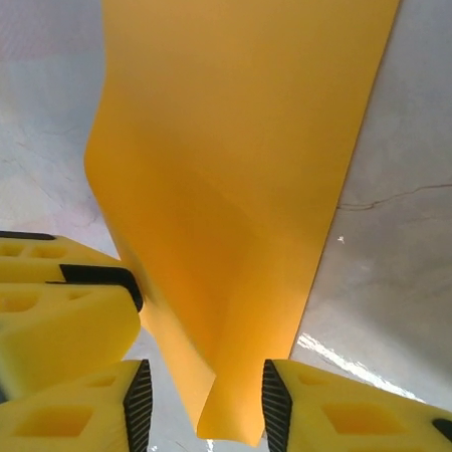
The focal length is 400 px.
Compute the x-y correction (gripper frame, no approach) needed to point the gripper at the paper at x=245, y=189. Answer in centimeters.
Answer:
right: 1.1 centimeters, up: 3.4 centimeters
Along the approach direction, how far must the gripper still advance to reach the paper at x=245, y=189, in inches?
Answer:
1.5 inches
